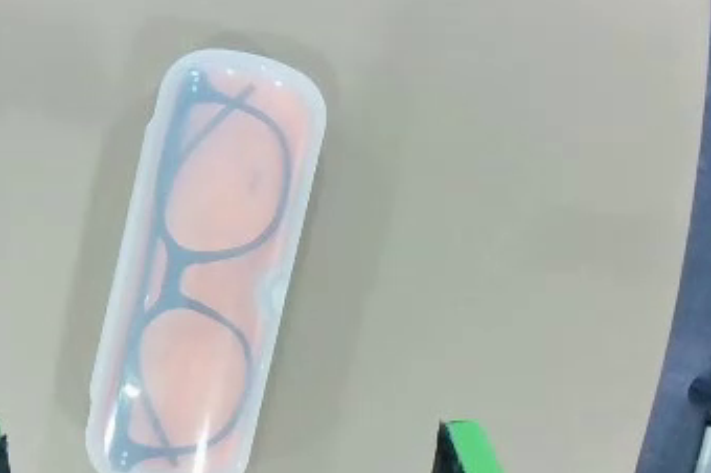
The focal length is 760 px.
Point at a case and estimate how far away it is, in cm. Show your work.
Pixel: (203, 271)
Endpoints: (117, 257), (284, 294)
Size in the image = sqrt((284 - 117)^2 + (294 - 257)^2) = 171 px
True size ≈ 6.4 cm
Depth = focal length * true size / size in the image = 760 * 6.4 / 171 = 28.4 cm
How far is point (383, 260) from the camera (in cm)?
29.4
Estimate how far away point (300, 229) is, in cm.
28.0
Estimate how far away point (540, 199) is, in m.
0.302
